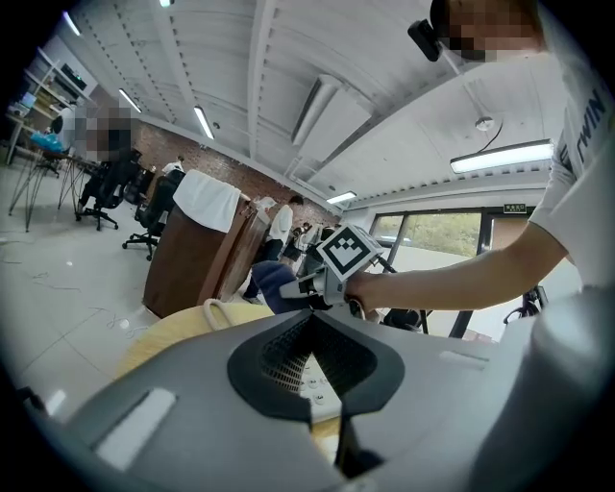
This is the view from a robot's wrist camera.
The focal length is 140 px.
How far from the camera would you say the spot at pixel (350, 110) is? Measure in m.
Maybe 1.291 m.
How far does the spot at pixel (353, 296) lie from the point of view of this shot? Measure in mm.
Somewhere near 214 mm.
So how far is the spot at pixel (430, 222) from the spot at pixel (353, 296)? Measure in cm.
Close to 311.7 cm.
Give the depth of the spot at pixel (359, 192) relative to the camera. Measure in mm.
The camera is 3595 mm from the spot at pixel (359, 192).
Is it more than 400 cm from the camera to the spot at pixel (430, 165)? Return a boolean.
False
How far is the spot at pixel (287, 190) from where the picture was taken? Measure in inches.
About 164.0 in.
